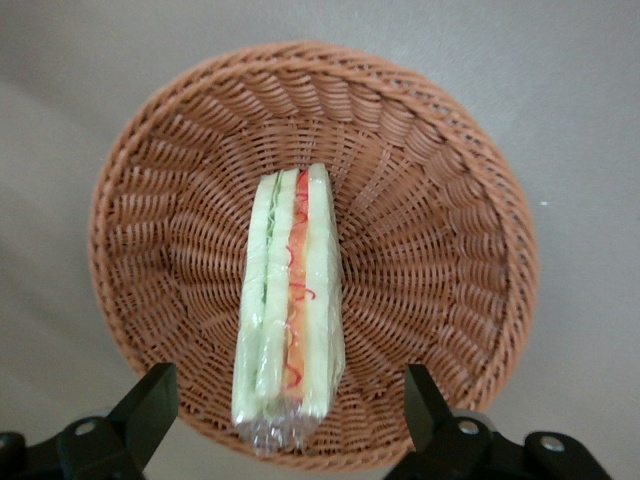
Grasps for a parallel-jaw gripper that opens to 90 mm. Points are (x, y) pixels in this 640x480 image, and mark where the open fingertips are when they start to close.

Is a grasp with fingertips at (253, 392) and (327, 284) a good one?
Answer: No

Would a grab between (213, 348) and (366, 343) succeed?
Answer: Yes

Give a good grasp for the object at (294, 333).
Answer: [[219, 350], [354, 323]]

